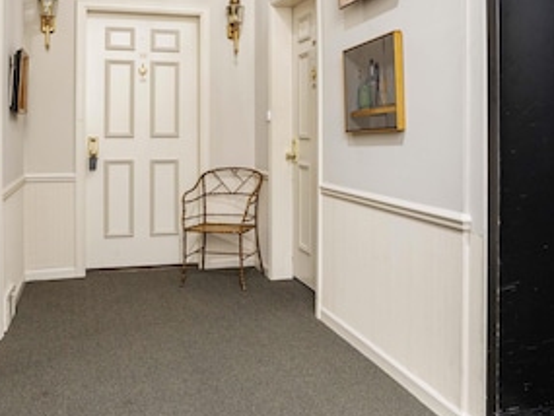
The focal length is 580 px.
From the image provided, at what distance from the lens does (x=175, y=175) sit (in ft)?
15.2

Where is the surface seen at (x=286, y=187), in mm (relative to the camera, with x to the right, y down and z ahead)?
(66, -167, 4311)

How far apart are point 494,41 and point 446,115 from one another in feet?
1.16

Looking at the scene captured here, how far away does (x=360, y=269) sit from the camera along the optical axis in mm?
2991

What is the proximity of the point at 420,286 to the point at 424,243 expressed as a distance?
0.18m

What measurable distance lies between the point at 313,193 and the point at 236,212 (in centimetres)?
97

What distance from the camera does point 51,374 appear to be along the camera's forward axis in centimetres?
270

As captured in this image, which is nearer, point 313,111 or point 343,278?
point 343,278

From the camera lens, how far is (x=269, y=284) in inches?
167

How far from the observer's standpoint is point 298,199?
14.0ft

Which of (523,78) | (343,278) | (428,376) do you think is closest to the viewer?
(523,78)

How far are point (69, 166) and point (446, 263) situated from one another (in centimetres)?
299

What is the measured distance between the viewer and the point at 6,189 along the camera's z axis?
3227 millimetres

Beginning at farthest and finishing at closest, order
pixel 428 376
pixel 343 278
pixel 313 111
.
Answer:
pixel 313 111
pixel 343 278
pixel 428 376

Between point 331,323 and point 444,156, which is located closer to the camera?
point 444,156

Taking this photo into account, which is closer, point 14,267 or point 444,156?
point 444,156

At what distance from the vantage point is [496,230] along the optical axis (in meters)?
2.03

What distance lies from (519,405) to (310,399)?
2.59ft

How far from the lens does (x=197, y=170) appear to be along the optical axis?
4.64 metres

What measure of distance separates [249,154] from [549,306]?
9.48 feet

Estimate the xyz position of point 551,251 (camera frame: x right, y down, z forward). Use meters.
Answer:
(0.95, 0.14, 2.12)

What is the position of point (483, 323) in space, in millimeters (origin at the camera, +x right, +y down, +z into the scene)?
(711, 387, 2134)

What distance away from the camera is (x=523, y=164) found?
2036mm
